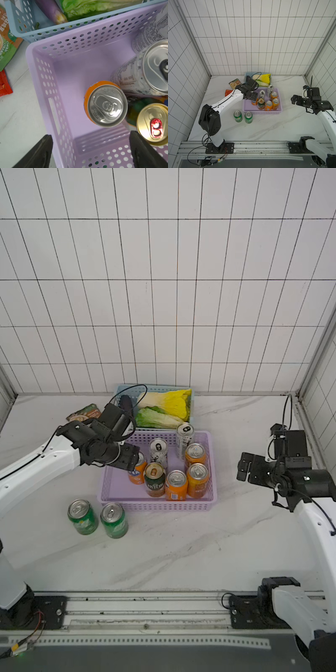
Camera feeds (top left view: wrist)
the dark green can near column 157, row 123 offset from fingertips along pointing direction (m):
0.03
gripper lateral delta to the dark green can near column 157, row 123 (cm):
10 right
